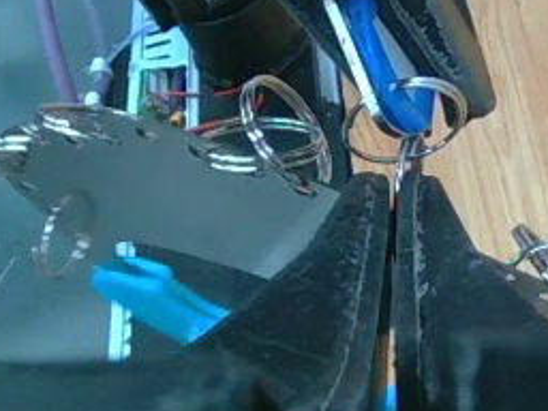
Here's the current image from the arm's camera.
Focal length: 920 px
Along the viewing direction, how far away is the spot at (x=247, y=58) in mm? Just the number.
506

Going by depth from the camera, is the spot at (x=491, y=317) the nearer one relative to the spot at (x=409, y=46)?
yes

the depth at the spot at (x=302, y=315) in mm? Just the number.
91

What distance separates the spot at (x=352, y=281) from the camera in mm? Just the number.
99

farther from camera: the spot at (x=210, y=97) or the spot at (x=281, y=326)?
spot at (x=210, y=97)

